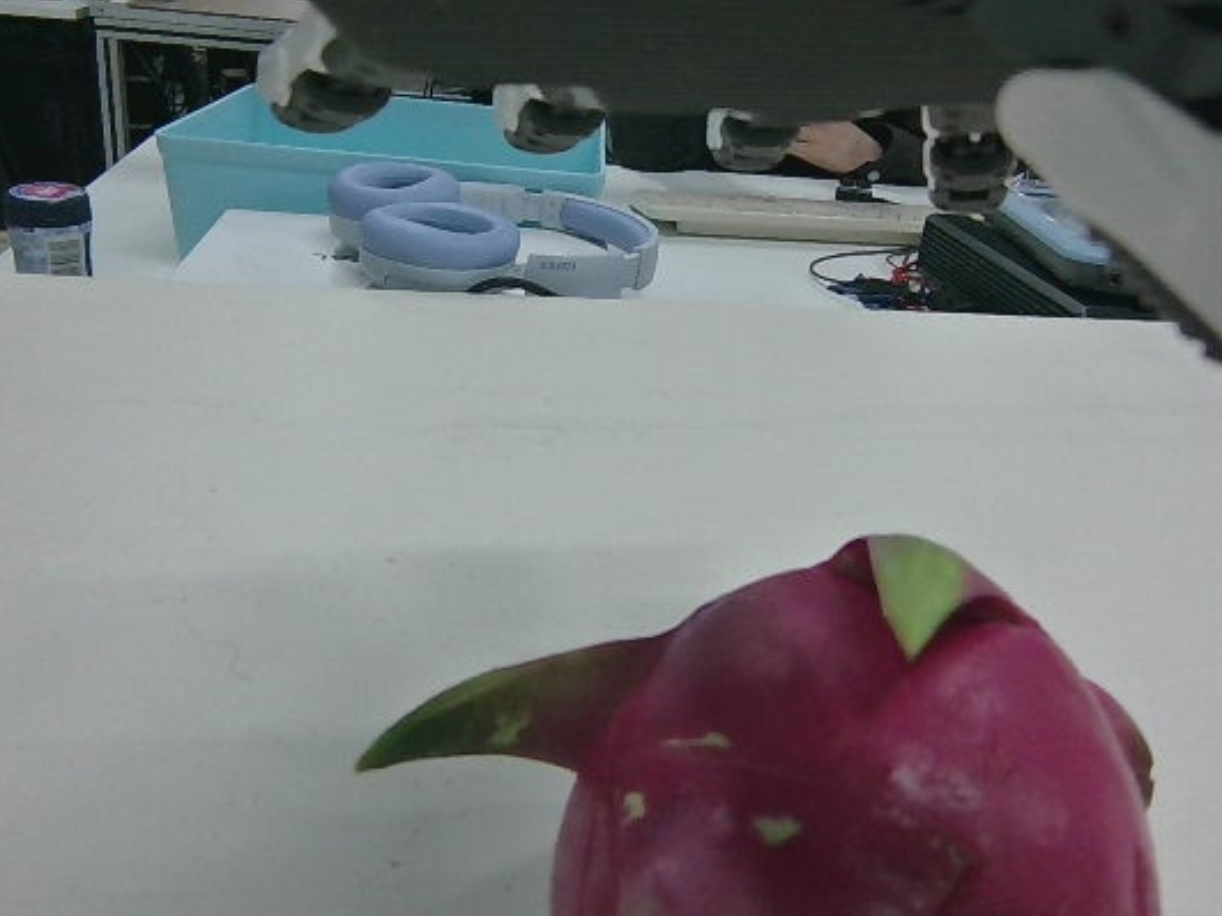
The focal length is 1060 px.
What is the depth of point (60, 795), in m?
0.249
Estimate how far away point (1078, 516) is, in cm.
42.4
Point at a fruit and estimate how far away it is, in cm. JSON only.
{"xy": [834, 756], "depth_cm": 14.7}
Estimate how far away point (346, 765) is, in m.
0.267
